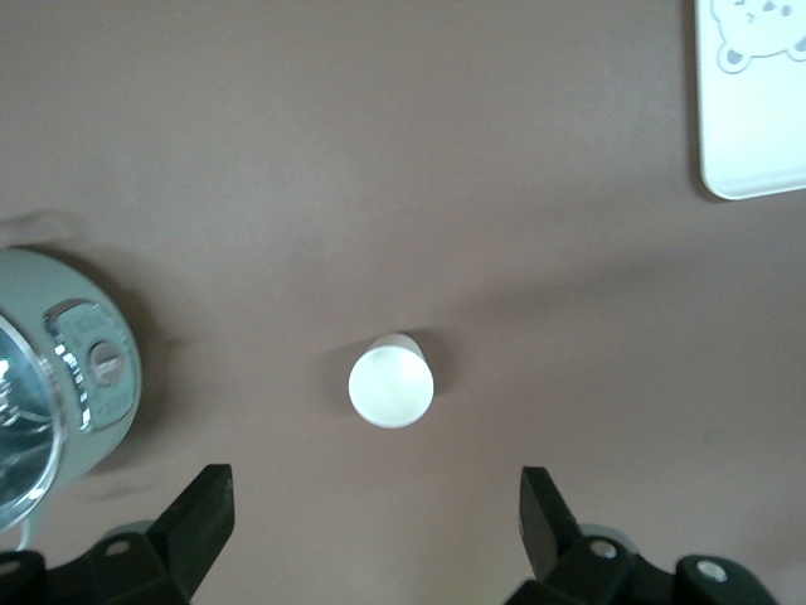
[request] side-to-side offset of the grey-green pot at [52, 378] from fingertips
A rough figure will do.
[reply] left by 11 inches
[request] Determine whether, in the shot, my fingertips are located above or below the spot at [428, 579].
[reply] above
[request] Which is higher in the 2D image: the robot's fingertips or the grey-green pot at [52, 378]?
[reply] the grey-green pot at [52, 378]
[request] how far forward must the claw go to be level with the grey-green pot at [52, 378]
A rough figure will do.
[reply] 9 inches
